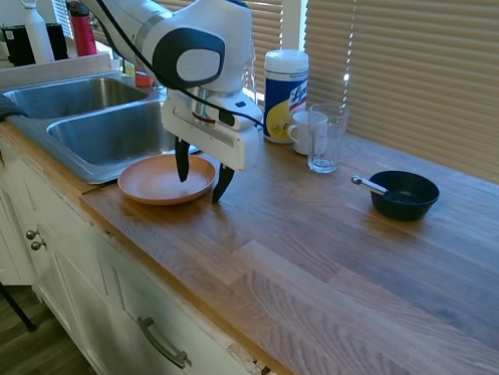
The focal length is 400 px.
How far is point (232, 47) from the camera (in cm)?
57.1
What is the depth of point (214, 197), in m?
0.732
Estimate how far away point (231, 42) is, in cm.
56.6
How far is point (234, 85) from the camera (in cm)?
61.4
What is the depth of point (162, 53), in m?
0.505
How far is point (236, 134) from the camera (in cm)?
62.2
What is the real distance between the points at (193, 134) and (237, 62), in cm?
15.8
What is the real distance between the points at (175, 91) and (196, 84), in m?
0.160
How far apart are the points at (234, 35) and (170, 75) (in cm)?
11.5
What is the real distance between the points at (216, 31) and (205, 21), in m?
0.020
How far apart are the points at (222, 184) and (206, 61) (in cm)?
23.3
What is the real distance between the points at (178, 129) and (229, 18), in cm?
22.9
